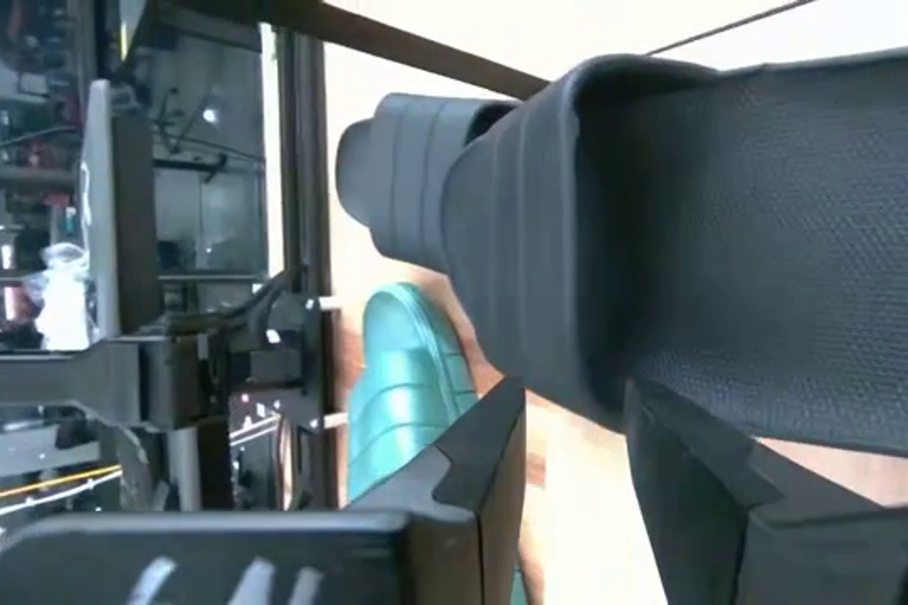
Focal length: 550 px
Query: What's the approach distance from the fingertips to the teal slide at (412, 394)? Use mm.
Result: 181 millimetres
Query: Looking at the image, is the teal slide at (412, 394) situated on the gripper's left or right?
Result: left
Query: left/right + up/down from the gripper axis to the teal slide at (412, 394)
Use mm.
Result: left: 78 millimetres, then down: 104 millimetres
